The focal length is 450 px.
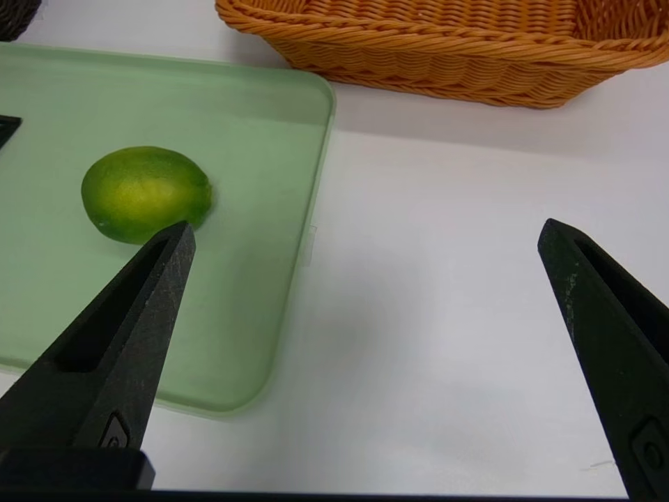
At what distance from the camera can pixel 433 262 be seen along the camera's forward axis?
1.025 feet

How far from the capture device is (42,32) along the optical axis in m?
0.422

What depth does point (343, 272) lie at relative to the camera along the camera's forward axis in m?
0.314

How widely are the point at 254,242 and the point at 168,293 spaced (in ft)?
0.740

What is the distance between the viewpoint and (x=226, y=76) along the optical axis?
0.381m

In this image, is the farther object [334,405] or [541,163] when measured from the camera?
[541,163]

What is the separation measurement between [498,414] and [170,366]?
0.210 metres

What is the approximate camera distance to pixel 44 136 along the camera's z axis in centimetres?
37.3

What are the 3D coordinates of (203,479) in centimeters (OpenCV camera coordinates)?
(-7.9, 13.8, 26.9)

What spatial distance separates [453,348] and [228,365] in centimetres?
14.6

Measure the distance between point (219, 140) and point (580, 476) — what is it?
33.5cm

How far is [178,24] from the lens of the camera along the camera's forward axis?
16.32 inches

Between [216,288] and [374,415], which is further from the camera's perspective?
[216,288]

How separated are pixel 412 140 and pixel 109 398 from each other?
1.036 ft

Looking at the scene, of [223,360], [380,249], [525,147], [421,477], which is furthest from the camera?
[525,147]

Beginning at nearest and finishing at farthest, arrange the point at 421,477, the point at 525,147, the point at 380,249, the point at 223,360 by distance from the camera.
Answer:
the point at 421,477, the point at 223,360, the point at 380,249, the point at 525,147

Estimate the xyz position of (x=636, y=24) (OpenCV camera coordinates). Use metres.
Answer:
(0.196, -0.147, 0.295)

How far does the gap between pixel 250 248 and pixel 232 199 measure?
1.70 inches

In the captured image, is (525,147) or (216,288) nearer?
(216,288)

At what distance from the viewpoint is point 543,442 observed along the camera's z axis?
0.872 ft

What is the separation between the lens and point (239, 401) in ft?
0.934

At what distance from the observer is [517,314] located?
295 millimetres

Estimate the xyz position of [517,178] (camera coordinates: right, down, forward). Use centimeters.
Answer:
(13.4, -5.3, 33.3)
